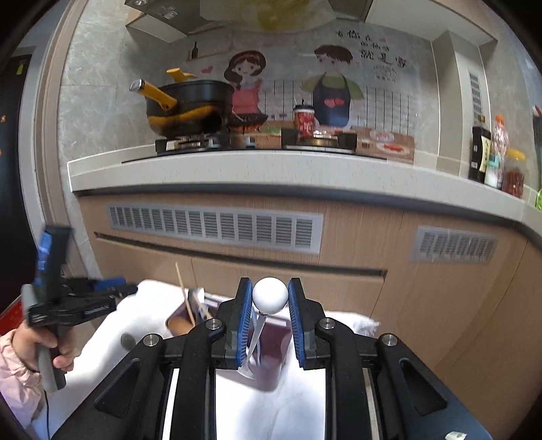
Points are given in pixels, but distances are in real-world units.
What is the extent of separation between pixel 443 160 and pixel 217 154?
946 mm

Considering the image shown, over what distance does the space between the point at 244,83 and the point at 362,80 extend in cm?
51.9

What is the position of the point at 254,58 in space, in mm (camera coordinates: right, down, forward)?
(-71, -773, 701)

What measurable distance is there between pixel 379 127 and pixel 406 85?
0.879 ft

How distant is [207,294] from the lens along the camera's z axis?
49.5cm

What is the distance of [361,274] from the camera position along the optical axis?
40.1 cm

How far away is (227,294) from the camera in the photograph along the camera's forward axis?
48.6cm

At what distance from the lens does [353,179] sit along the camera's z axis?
11.90 inches

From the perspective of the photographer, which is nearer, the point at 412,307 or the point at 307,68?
the point at 412,307

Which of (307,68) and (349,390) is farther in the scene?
(307,68)

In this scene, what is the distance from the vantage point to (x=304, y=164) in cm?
31.0

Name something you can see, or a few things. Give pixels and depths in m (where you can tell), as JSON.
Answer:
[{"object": "maroon holder", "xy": [271, 351]}, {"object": "white tabletop", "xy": [292, 405], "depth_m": 0.239}, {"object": "white-knobbed spoon", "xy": [269, 295], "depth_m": 0.106}]

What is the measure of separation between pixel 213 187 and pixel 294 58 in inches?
29.71

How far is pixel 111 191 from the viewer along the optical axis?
0.449 m

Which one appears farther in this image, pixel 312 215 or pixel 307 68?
pixel 307 68

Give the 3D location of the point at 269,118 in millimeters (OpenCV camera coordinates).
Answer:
(-4, -483, 813)

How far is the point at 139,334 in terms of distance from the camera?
343 mm

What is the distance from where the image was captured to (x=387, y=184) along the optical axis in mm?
292
